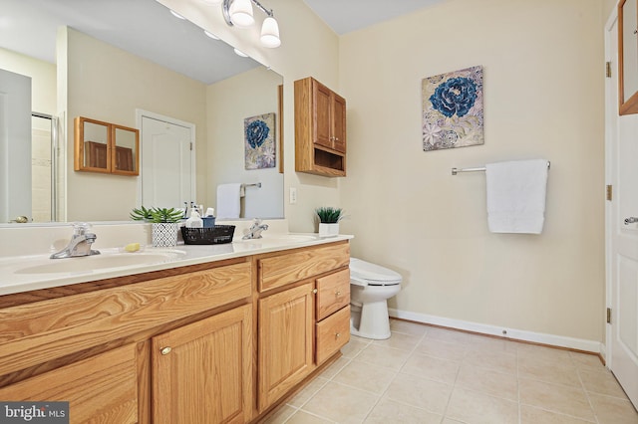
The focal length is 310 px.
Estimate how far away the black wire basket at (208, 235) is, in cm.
143.2
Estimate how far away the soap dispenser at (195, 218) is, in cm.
149.4
